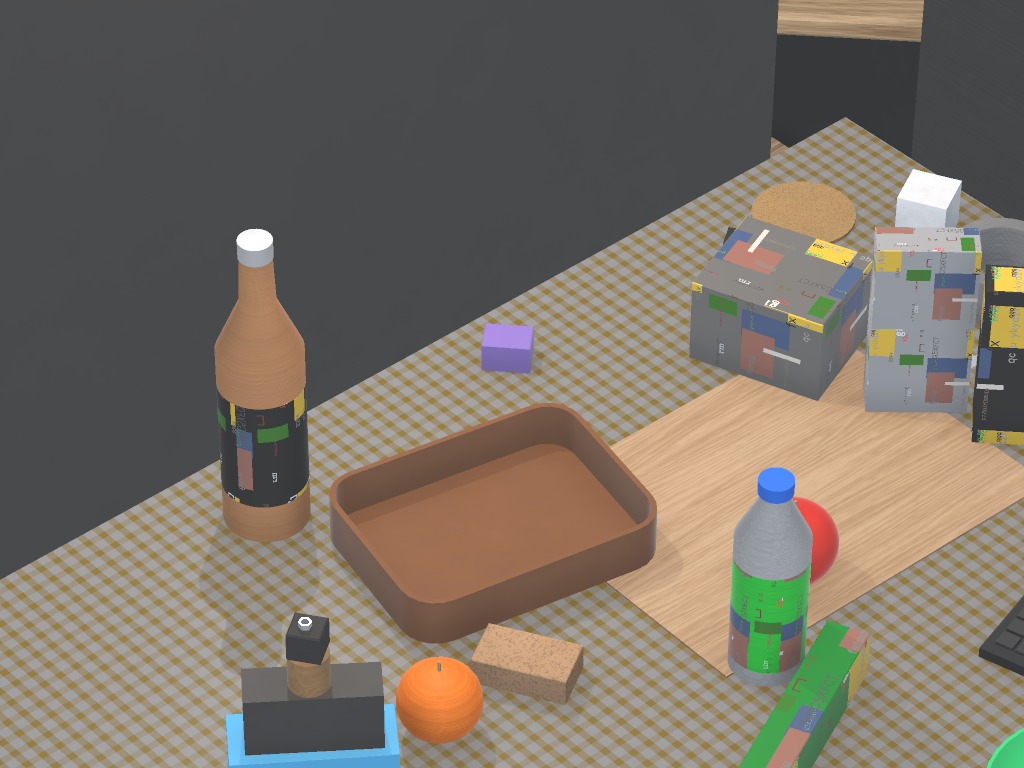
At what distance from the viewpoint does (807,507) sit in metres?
3.538

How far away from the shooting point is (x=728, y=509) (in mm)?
3642

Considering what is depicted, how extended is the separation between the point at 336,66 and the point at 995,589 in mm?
743

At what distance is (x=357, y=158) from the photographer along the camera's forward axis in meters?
3.794

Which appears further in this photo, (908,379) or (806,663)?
(908,379)

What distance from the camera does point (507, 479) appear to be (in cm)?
366.7

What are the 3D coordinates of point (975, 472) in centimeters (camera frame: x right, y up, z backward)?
(40.8, -7.8, -368.1)

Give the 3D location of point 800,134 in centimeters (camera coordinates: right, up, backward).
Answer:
(35.6, 30.8, -516.3)

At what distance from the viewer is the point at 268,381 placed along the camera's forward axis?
11.470 feet

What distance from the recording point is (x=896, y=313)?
3.670 metres

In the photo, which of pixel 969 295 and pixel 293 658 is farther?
pixel 969 295

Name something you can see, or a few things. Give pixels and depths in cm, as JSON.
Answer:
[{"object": "bottle", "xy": [262, 405], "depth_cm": 351.1}, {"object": "coaster", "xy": [807, 210], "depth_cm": 396.8}]

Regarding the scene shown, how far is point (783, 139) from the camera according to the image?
5.195 metres

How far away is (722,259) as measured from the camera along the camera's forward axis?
3.770 m

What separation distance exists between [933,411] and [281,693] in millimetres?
741

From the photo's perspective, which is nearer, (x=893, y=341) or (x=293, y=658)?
(x=293, y=658)

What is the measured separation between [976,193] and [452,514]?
2.642 feet

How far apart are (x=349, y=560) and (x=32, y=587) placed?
0.889 feet
